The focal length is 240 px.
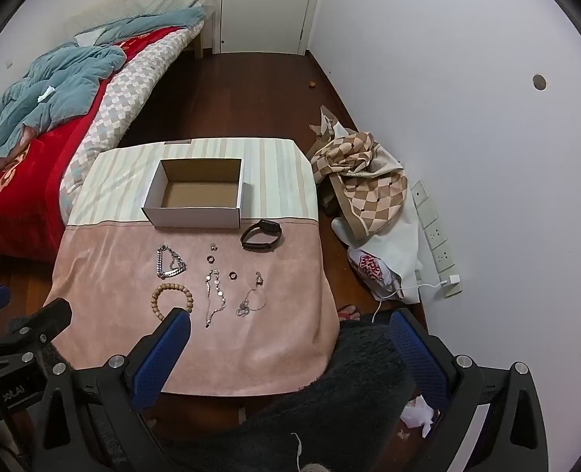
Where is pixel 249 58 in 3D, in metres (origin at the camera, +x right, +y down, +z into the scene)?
(-0.376, -1.643, 1.736)

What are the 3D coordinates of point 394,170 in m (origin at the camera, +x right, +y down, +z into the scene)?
(0.383, -0.242, 0.794)

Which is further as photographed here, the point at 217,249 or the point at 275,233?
the point at 275,233

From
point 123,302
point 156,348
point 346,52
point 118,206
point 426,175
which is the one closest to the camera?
point 156,348

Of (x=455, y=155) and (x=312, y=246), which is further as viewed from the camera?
(x=455, y=155)

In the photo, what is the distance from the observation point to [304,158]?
1.786ft

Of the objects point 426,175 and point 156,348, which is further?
point 426,175

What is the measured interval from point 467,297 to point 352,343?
507mm

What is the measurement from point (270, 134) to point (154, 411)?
1395 millimetres

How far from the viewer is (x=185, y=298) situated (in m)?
0.36

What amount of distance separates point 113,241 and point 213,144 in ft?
1.06

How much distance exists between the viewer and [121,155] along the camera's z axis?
482 mm

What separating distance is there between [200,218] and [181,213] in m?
0.04

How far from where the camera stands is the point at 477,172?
0.53 metres

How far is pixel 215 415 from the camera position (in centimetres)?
59.7

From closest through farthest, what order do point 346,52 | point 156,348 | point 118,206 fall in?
point 156,348, point 118,206, point 346,52

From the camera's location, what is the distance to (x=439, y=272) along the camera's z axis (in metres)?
0.71

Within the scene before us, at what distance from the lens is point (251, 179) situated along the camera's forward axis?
1.638 feet

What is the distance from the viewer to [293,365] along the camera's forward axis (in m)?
0.34

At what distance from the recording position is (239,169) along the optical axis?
453 millimetres

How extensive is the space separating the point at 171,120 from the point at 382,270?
4.545 feet

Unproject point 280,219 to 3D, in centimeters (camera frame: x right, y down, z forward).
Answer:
(-2.0, -3.2, 46.3)

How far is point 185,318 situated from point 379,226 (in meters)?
0.77
